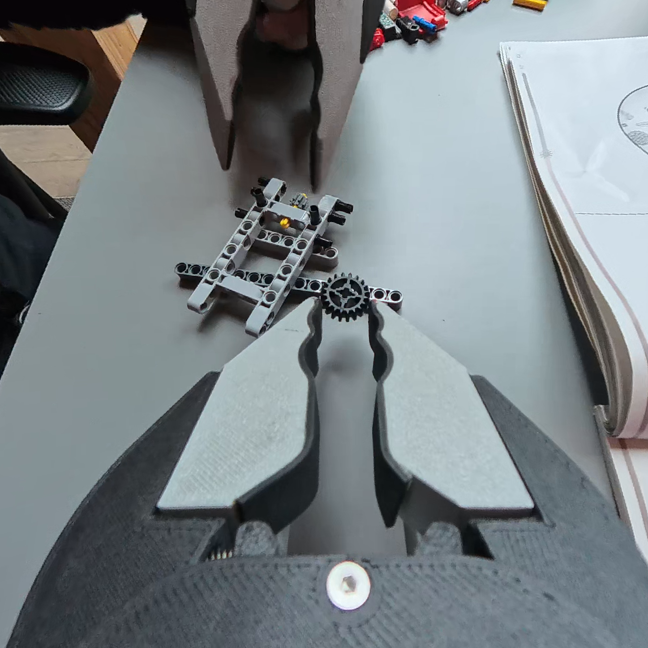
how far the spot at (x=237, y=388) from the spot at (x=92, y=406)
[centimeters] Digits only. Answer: 12.4
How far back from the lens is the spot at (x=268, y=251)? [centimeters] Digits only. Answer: 20.3
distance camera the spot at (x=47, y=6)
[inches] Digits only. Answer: 11.5
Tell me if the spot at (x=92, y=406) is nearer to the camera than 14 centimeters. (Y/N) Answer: N
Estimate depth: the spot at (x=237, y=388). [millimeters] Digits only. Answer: 91
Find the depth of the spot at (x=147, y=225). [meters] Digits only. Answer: 0.221
